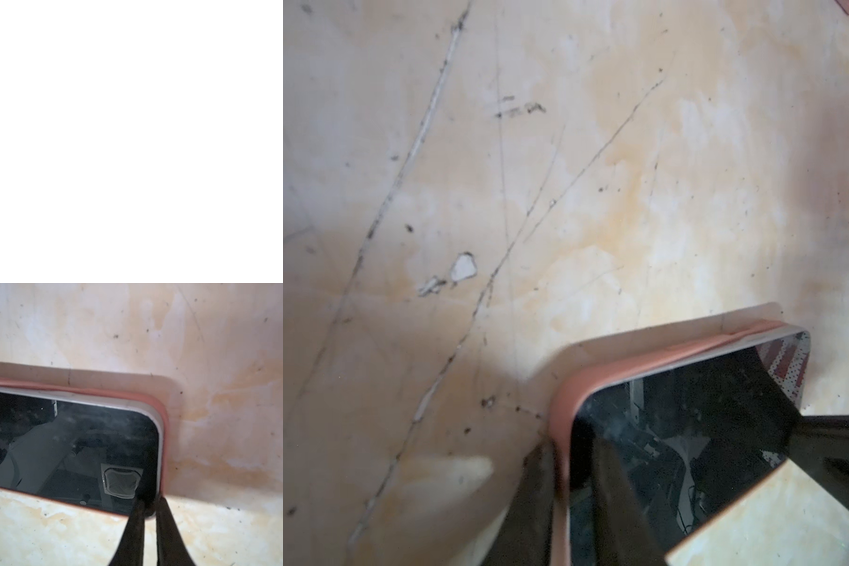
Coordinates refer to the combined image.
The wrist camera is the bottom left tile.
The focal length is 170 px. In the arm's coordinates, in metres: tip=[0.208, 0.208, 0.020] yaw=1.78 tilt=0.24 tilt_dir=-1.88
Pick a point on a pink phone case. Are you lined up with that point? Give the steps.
Pink phone case: pixel (163, 426)
Going straight down, the gripper lands at: (152, 495)
Error right in the image ≈ 0.007 m
Error up in the image ≈ 0.047 m
Image right, in the arm's axes = (cos(yaw), sin(yaw)) = (cos(1.78), sin(1.78)) = (-0.208, 0.978)
Image up, in the arm's axes = (-sin(yaw), cos(yaw)) = (-0.978, -0.208)
Move = error right × image right + error up × image up = 0.007 × (-0.208, 0.978) + 0.047 × (-0.978, -0.208) = (-0.047, -0.003) m
Goal = tip + move = (0.208, 0.208) + (-0.047, -0.003) = (0.161, 0.205) m
Length of the move = √((-0.047)² + (-0.003)²) = 0.047 m
Lined up (within 0.02 m)? 0.047 ≥ 0.02, so no
